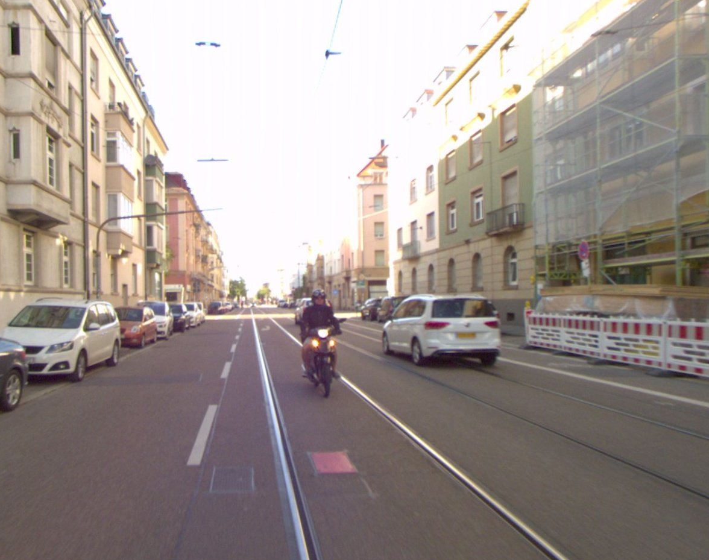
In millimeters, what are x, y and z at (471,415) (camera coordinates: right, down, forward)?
(1516, 1909, 8075)

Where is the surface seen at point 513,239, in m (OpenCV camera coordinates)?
(7.10, -1.88, 28.23)

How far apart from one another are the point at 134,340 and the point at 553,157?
16132 millimetres

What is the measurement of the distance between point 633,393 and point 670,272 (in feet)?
31.6

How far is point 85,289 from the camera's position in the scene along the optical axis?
22.6 metres

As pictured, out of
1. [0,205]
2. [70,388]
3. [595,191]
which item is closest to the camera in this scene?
[70,388]

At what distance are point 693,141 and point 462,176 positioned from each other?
63.9 ft

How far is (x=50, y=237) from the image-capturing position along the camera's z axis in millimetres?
18564

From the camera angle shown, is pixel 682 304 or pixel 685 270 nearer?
pixel 682 304

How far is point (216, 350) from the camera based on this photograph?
1779 centimetres

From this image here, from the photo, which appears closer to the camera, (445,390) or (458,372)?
(445,390)

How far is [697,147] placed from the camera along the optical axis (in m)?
16.0

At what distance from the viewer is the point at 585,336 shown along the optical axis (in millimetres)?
14997

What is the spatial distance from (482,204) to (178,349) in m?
19.9

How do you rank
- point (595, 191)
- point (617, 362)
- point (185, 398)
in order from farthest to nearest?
point (595, 191), point (617, 362), point (185, 398)

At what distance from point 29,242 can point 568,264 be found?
20.2 meters

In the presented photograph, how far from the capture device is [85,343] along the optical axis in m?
10.7

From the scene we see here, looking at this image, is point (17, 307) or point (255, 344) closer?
point (17, 307)

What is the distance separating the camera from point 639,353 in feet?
46.7

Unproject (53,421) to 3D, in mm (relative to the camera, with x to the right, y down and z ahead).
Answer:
(-4396, 2059, 7202)

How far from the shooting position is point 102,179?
2575cm

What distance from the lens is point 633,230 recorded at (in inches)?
683

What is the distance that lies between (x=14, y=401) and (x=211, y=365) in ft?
20.8
